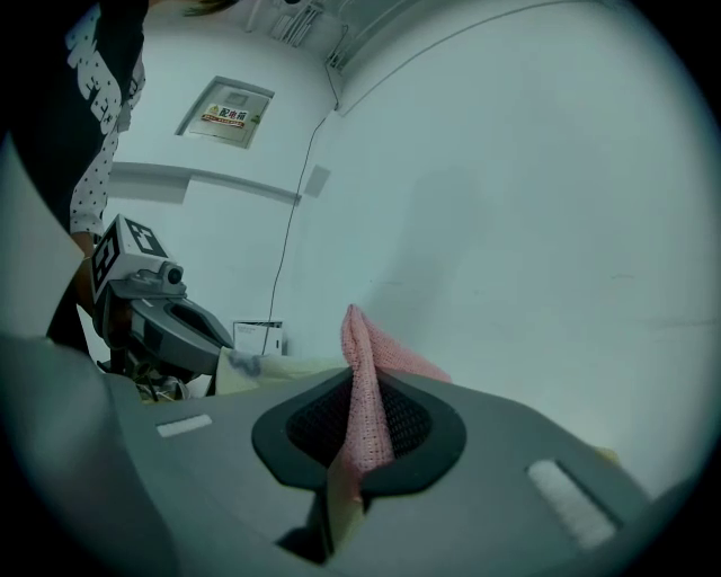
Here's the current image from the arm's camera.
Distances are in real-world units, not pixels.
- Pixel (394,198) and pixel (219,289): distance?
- 100.2 centimetres
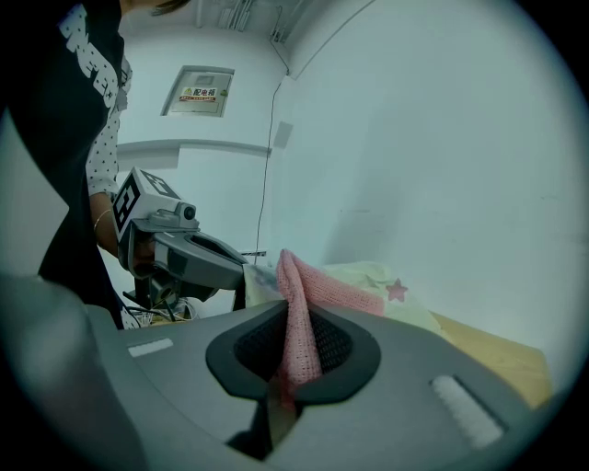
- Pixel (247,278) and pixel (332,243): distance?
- 49.3 centimetres
